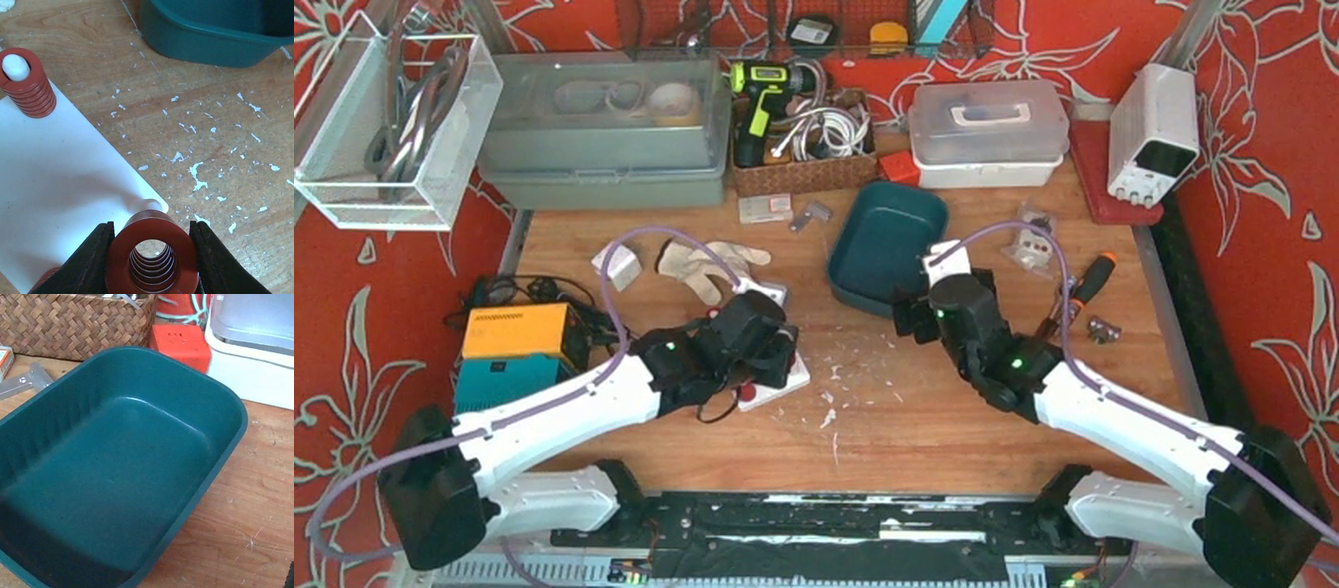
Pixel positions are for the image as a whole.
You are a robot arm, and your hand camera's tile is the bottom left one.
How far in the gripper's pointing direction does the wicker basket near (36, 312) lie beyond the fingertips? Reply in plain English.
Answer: 32.2 cm in the pointing direction.
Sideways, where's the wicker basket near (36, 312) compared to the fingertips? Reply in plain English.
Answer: 11.4 cm to the left to line up with the wicker basket near (36, 312).
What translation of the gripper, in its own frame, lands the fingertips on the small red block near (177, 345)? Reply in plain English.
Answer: 4.4 cm to the right, 3.4 cm up and 30.3 cm forward in the hand's frame.
